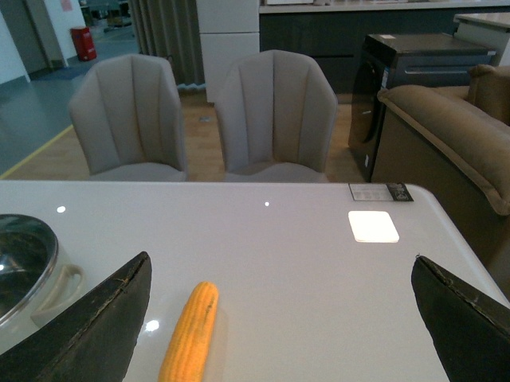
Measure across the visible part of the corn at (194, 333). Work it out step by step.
Physical span ≈ 4.6 cm
Edge pixels: (174, 329), (211, 338)
Apparent span = √((211 - 174)² + (338 - 329)²) = 38 px
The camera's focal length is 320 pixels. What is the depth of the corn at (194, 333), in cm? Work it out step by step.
Depth = focal length · physical span / apparent span = 320 · 4.6 / 38 = 38.7 cm
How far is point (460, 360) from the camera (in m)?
0.080
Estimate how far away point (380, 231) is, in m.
0.651
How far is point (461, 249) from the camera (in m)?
0.606
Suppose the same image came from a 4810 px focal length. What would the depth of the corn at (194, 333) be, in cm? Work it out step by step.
Depth = focal length · physical span / apparent span = 4810 · 4.6 / 38 = 582.3 cm
